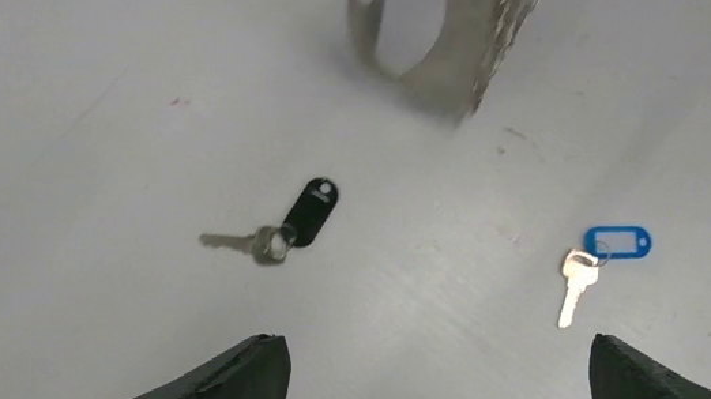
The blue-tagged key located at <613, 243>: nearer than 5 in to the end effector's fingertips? no
